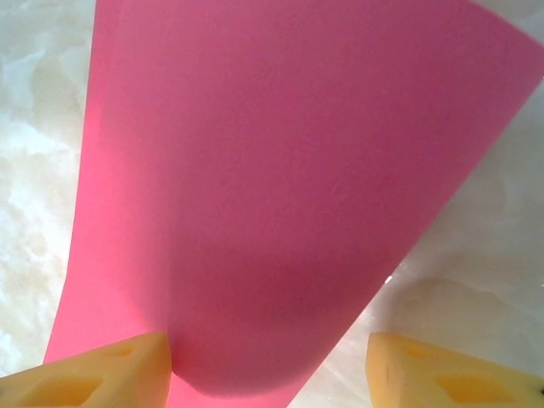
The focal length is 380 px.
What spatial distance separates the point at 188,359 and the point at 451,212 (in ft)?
0.285

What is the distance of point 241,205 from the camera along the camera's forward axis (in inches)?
3.74

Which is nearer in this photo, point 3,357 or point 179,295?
point 179,295

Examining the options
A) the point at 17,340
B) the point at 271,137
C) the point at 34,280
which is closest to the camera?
the point at 271,137

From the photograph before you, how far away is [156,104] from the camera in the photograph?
9.7cm

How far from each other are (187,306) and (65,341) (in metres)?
0.071

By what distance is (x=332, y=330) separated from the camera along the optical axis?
10.1 cm

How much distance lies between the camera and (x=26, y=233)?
0.462ft

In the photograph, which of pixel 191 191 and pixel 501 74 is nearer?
pixel 501 74

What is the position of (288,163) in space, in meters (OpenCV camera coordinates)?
(0.004, -0.009, 0.087)

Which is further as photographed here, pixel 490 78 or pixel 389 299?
pixel 389 299

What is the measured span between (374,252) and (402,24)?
0.048 m

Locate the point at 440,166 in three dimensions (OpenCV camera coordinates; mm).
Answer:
(34, -8, 77)

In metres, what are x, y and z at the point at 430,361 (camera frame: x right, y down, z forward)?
(0.031, 0.031, 0.073)

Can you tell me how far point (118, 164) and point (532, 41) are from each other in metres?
0.100

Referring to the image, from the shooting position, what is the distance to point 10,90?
118 mm

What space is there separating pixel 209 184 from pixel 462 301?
0.067 metres

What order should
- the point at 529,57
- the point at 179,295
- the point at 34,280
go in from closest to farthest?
the point at 529,57 < the point at 179,295 < the point at 34,280

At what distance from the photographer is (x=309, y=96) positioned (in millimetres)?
80

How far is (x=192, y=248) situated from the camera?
0.105 meters

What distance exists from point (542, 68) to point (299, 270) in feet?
0.210

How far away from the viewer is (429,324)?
9.2cm

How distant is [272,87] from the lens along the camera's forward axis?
0.270 feet
